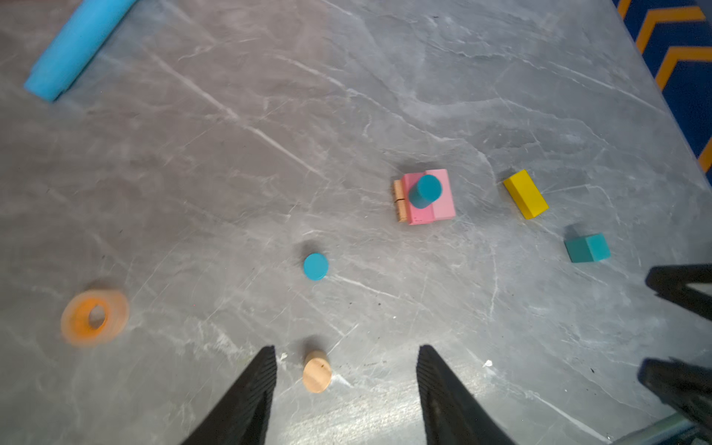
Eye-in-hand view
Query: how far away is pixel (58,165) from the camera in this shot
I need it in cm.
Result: 30.0 centimeters
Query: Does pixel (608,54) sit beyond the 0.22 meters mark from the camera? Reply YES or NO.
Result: YES
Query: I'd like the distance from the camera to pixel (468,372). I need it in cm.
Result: 30.3 centimeters
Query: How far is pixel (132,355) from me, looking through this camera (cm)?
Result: 26.7 centimeters
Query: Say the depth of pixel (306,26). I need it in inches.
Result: 15.2 inches
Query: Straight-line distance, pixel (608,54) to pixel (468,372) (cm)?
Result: 57.4 centimeters
